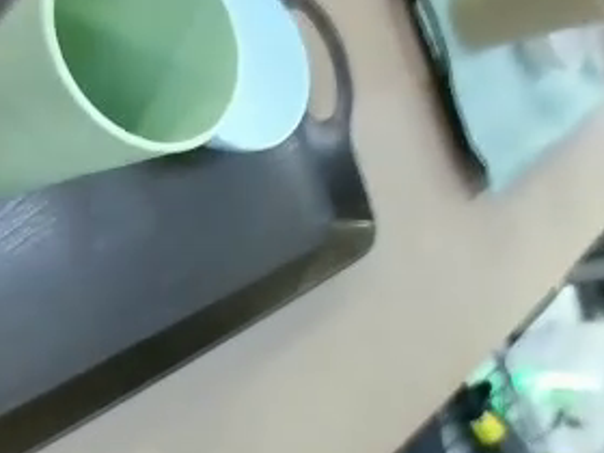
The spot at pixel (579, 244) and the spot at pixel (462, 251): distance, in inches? Going straight from the spot at pixel (579, 244) to the spot at pixel (462, 251) covers 10.7 inches.
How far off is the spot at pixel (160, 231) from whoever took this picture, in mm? The distance from the camera to the spot at pixel (160, 231) is 455 millimeters.
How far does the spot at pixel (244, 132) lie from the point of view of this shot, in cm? The spot at pixel (244, 132) appears at a camera distance of 44.0 centimeters.
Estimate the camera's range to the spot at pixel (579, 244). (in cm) From the viewpoint of this photo, the spot at pixel (579, 244) is 89.9 centimeters away.
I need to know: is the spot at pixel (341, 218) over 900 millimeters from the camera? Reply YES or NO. NO.
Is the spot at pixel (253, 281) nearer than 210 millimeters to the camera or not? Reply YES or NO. NO.
